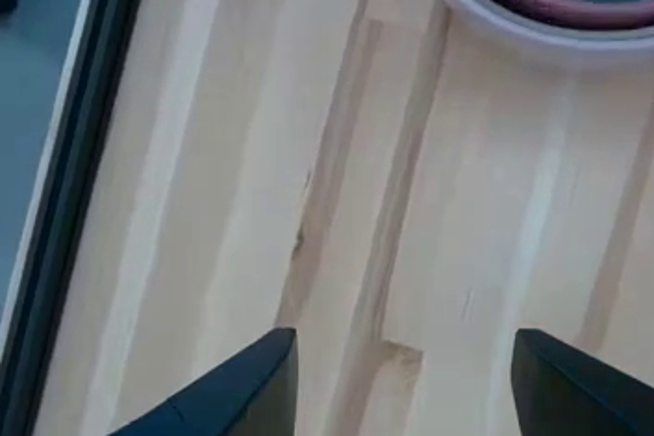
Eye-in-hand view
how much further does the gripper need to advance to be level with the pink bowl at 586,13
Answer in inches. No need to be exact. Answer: 6in.
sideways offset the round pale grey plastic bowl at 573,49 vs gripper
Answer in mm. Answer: 78mm right.
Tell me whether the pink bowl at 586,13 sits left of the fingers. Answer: Nope.
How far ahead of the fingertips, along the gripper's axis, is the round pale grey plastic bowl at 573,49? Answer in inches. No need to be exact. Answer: 6in.
